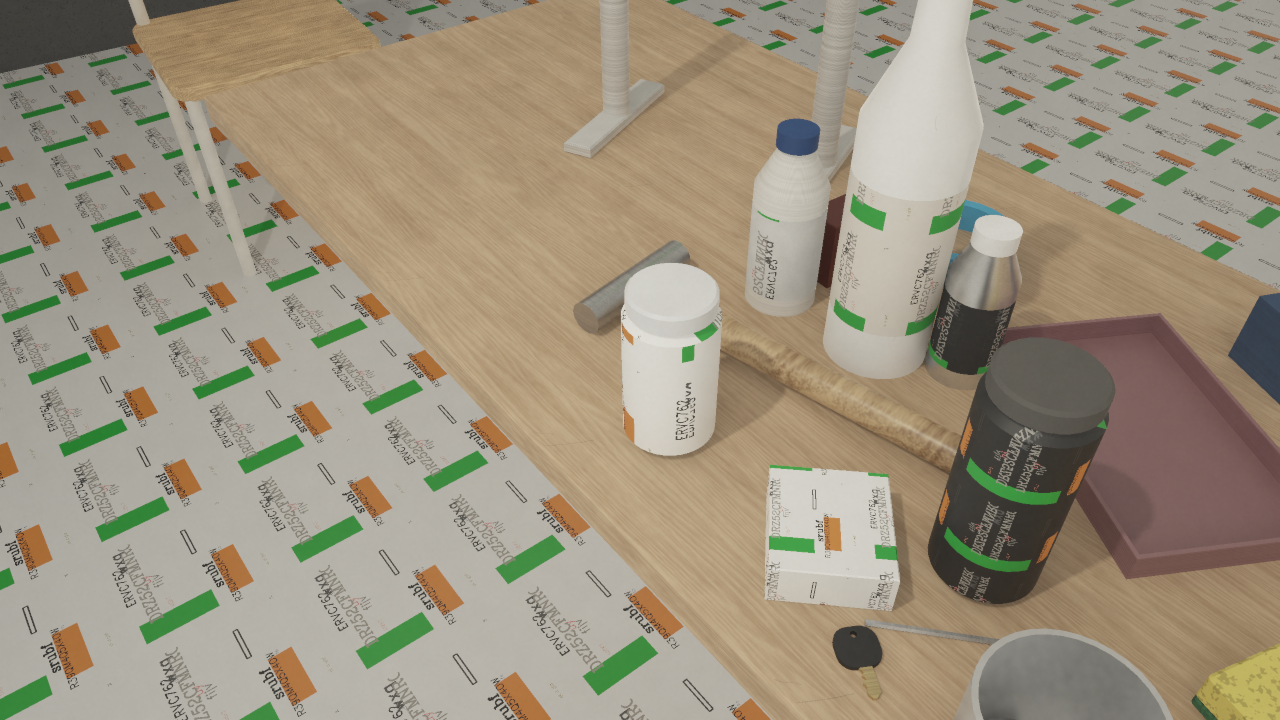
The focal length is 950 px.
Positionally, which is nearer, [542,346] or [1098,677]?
[1098,677]

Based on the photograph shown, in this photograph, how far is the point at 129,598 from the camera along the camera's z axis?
1.54m

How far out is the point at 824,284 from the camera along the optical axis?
2.535ft

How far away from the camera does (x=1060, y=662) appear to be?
1.485ft

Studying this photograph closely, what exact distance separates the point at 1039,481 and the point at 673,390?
21.6 centimetres

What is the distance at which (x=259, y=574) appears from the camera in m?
1.57

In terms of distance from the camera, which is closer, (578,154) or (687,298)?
(687,298)

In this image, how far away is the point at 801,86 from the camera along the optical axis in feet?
3.44

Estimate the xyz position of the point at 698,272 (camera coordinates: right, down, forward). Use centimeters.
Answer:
(3.6, -5.4, 58.9)

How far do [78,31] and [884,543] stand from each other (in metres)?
3.38

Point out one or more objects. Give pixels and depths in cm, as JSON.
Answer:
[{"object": "hammer", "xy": [790, 370], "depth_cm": 66.9}]

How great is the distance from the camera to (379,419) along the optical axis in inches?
72.53

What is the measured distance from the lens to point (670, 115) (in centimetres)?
99.9

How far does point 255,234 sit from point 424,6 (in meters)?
1.46

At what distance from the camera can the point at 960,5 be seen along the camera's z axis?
21.10 inches

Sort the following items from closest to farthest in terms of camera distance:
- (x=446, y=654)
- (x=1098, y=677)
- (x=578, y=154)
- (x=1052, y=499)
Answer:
(x=1098, y=677)
(x=1052, y=499)
(x=578, y=154)
(x=446, y=654)

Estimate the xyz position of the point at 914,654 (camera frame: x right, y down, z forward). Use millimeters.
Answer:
(151, 162, 524)

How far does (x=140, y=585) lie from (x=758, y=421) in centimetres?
130.9
